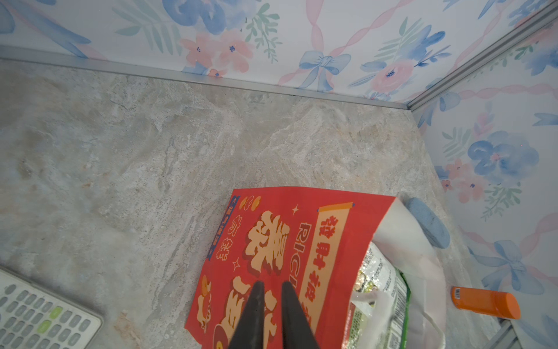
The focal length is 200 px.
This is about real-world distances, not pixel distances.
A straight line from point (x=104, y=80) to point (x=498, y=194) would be 105cm long.
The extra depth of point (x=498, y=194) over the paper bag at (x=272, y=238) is 41cm.
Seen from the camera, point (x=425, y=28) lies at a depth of 48cm.
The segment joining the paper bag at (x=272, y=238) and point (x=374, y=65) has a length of 58cm.
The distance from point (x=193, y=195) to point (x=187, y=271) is 12cm.
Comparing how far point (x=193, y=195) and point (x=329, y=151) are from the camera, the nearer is point (x=193, y=195).
